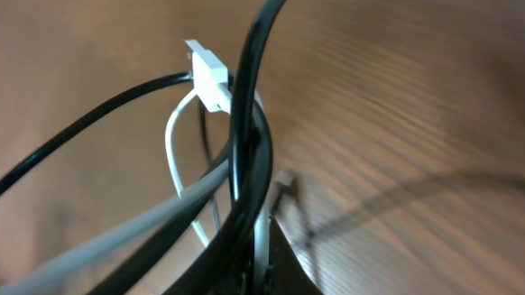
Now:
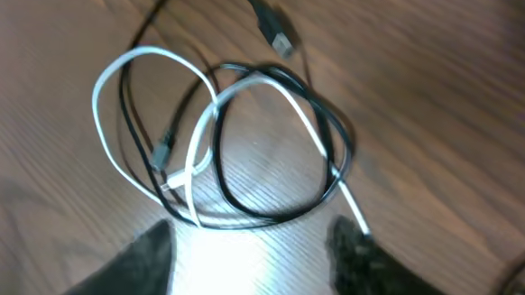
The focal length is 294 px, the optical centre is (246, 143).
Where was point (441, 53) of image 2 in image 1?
[358, 96]
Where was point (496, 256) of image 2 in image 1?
[416, 260]
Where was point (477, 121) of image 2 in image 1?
[389, 146]
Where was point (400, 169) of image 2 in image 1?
[334, 187]
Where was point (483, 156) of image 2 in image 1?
[396, 174]
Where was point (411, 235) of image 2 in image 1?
[347, 243]
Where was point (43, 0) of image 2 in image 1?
[98, 76]
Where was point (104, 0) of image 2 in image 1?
[135, 74]
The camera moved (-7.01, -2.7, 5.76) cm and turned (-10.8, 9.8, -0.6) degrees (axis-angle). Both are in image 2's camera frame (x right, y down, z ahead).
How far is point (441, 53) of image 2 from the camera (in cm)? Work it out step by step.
In image 1: (358, 96)
Lens distortion: small
Corrected for the turn = (358, 96) rotated by (10.8, -9.8, 0.6) degrees = (308, 41)
Parallax in x = 308 - 441 = -133 px
Pixels from centre = 308 - 246 = 62 px
Depth = (focal length * move right - pixels from centre * move ahead) / parallax = (294 * (-7.01) - 62 * 5.76) / (-133) = (-2060.94 - 357.12) / (-133) = -2418.06 / (-133) = 18.2 cm
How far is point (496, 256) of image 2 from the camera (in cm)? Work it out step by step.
In image 1: (416, 260)
Lens distortion: small
Corrected for the turn = (416, 260) rotated by (10.8, -9.8, 0.6) degrees = (347, 195)
Parallax in x = 347 - 496 = -149 px
Pixels from centre = 347 - 246 = 101 px
Depth = (focal length * move right - pixels from centre * move ahead) / parallax = (294 * (-7.01) - 101 * 5.76) / (-149) = (-2060.94 - 581.76) / (-149) = -2642.7 / (-149) = 17.7 cm
